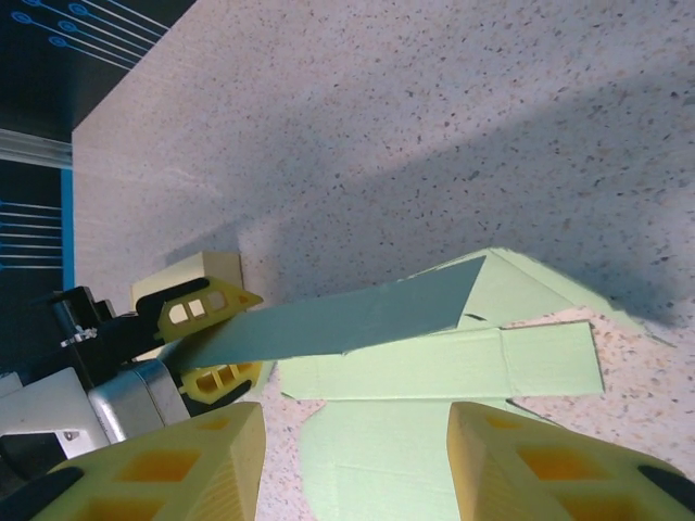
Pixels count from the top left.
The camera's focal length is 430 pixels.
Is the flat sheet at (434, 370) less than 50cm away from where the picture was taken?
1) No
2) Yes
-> 2
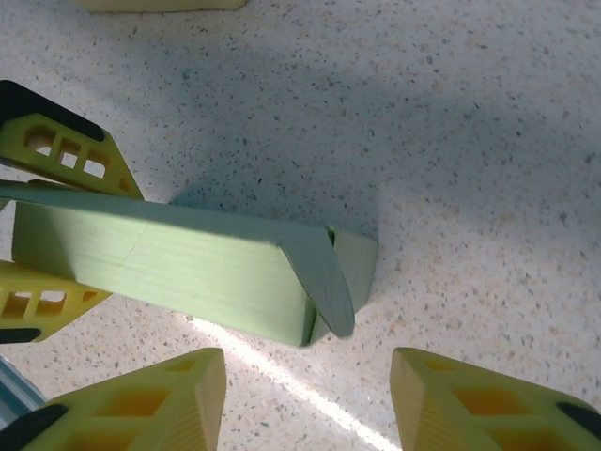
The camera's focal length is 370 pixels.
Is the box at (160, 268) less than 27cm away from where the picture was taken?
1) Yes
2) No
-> 1
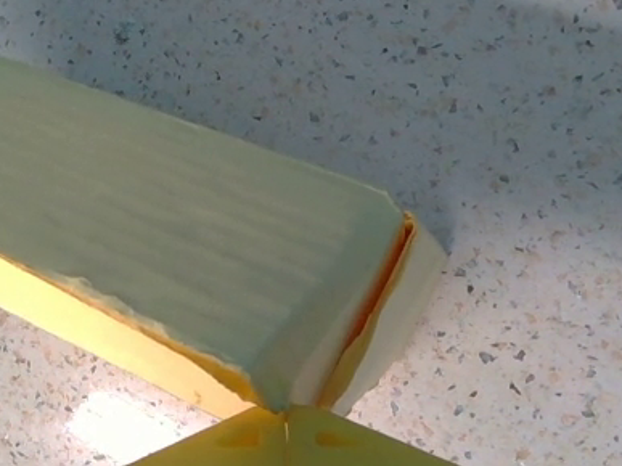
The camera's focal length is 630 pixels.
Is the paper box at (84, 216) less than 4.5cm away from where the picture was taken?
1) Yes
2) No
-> 2
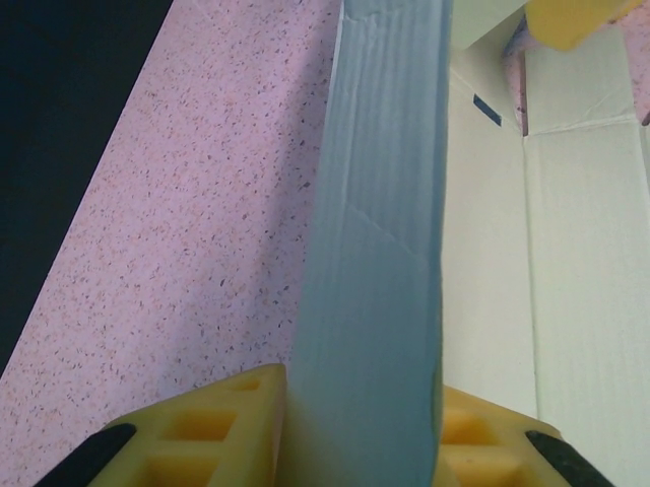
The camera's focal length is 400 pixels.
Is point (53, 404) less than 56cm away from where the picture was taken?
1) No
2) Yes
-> 2
